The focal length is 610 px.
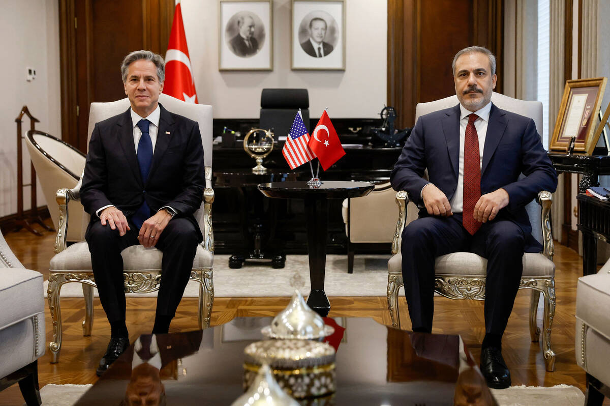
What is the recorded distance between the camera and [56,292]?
234 cm

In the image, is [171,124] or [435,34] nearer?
[171,124]

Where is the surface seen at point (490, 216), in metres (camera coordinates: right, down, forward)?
(0.68, 0.05, 2.23)

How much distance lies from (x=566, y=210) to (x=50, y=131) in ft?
18.3

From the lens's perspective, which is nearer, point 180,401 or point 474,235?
point 180,401

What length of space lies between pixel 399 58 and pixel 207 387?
637 centimetres

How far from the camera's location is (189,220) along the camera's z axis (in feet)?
8.05

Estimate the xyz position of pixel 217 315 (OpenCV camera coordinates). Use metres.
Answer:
(-0.44, 0.57, 3.10)

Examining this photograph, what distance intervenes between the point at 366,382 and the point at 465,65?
1610 mm

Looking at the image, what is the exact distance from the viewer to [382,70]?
7137 millimetres

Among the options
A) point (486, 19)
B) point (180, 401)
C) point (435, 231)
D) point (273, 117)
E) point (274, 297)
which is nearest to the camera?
point (180, 401)

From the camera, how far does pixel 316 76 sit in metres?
7.12

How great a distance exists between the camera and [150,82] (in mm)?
2562

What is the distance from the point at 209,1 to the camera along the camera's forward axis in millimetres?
7055

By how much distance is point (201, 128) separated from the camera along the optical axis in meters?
2.87

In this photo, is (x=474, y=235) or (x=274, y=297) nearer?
(x=474, y=235)

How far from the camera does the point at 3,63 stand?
237 inches

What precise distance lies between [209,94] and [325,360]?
633 cm

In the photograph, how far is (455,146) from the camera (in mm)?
2445

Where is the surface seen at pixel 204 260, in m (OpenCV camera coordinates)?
(-0.39, 0.22, 2.36)

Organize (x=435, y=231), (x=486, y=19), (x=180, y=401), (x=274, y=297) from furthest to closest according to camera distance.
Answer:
(x=486, y=19), (x=274, y=297), (x=435, y=231), (x=180, y=401)

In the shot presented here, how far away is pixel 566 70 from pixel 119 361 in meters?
4.69

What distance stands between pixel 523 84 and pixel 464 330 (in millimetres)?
4084
